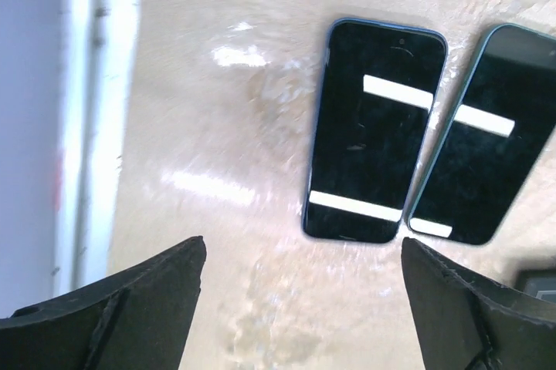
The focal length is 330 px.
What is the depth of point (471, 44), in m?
0.197
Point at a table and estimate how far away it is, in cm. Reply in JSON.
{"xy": [205, 116], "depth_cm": 20.5}
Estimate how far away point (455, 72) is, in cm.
20.3
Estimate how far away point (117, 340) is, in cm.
8.1
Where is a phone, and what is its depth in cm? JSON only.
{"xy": [374, 131], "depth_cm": 21.1}
